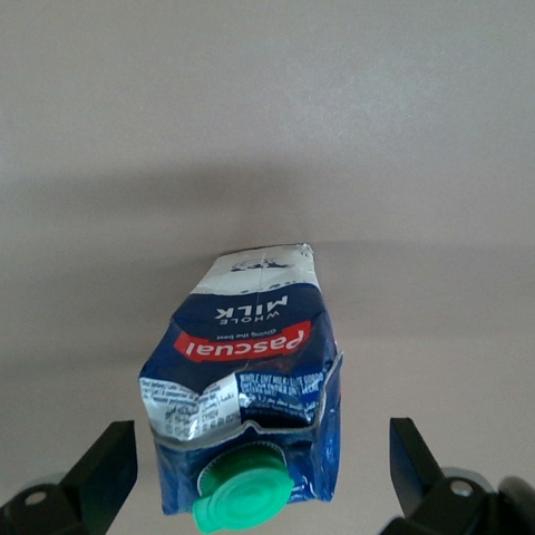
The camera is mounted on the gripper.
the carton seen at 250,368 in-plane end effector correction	Left: 0.003 m, up: 0.027 m
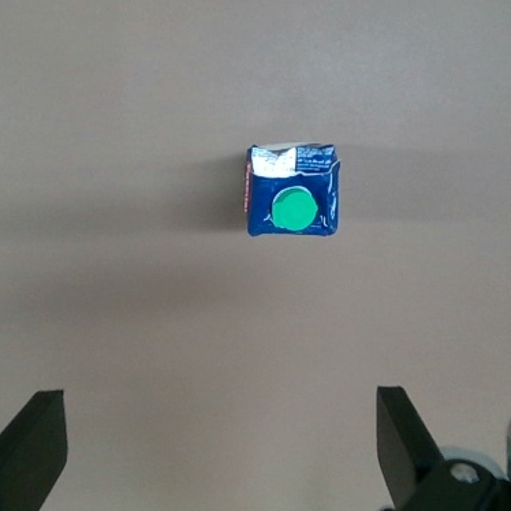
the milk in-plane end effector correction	Right: 0.042 m, up: 0.043 m
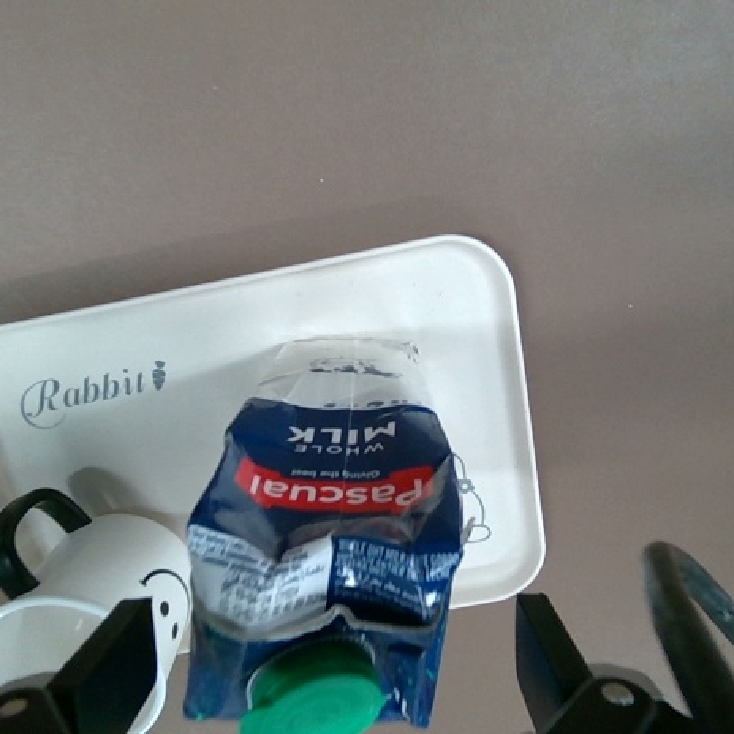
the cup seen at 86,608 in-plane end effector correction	Left: 0.120 m, down: 0.056 m
